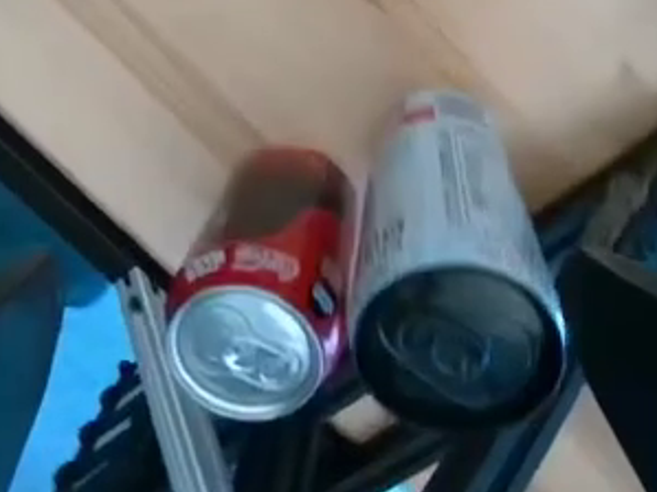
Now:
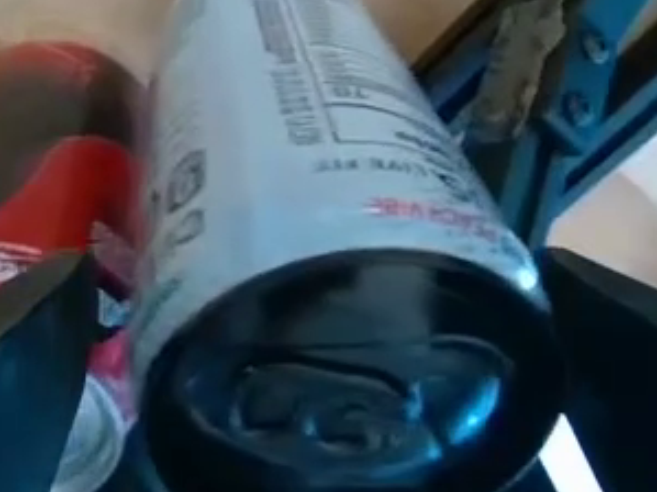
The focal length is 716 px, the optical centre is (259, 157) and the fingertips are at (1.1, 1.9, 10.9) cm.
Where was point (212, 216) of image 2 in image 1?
[405, 243]
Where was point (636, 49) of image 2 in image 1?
out of view
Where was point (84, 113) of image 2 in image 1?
[318, 194]
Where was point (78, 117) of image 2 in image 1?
[317, 196]
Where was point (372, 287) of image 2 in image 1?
[473, 287]
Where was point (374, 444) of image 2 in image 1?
[463, 369]
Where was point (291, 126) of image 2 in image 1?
[448, 213]
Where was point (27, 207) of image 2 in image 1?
[290, 237]
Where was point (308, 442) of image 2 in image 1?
[432, 360]
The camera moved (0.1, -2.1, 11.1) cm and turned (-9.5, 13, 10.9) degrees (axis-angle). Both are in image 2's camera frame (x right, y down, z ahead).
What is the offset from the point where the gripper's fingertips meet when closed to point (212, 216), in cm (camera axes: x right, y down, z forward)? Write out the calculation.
In image 1: (405, 243)
Lens distortion: small
Corrected for the turn = (405, 243) rotated by (9.5, -13, -10.9) degrees = (243, 110)
Shift in y = 110 − 216 = -106 px
Pixels from centre = 110 − 157 = -47 px
Depth = (focal length × move down − pixels from centre × move ahead) ÷ shift = (716 × (-2.1) − (-47) × 11.1) ÷ (-106) = (-1503.6 − (-521.7)) ÷ (-106) = -981.9 ÷ (-106) = 9.3 cm
Right of the camera = (x − centre x) × depth ÷ focal length = (212 − 259) × 9.3 ÷ 716 = -0.6 cm
Down from the camera = (y − centre y) × depth ÷ focal length = (216 − 157) × 9.3 ÷ 716 = 0.8 cm
Offset = (right, down, depth) − fingertips = (-0.6, 0.8, 9.3) − (1.1, 1.9, 10.9) = (-1.7, -1.1, -1.6) cm
Between the fingers? maybe
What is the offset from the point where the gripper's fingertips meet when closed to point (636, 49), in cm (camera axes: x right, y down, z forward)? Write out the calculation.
In image 1: out of view, so can't triangulate
Estimated depth ≈ 23.3 cm
Right of the camera = (x − centre x) × depth ÷ focal length = (636 − 259) × 23.3 ÷ 716 = 12.3 cm
Down from the camera = (y − centre y) × depth ÷ focal length = (49 − 157) × 23.3 ÷ 716 = -3.5 cm
Offset = (right, down, depth) − fingertips = (12.3, -3.5, 23.3) − (1.1, 1.9, 10.9) = (11.2, -5.4, 12.4) cm
Between the fingers? no
